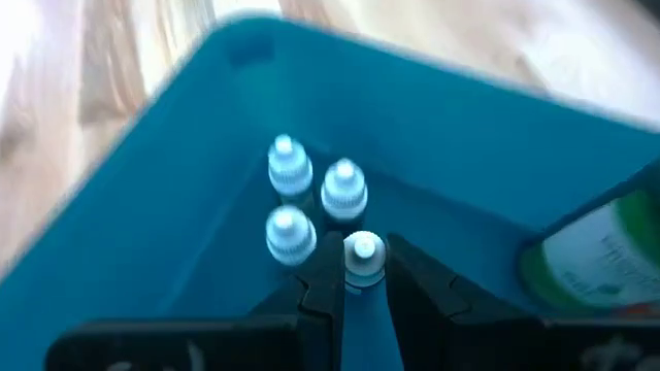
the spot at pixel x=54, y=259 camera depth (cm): 9.4
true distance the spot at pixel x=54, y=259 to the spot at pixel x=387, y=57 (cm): 12.0
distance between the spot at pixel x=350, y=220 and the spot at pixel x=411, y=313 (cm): 4.9
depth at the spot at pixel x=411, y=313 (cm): 7.6
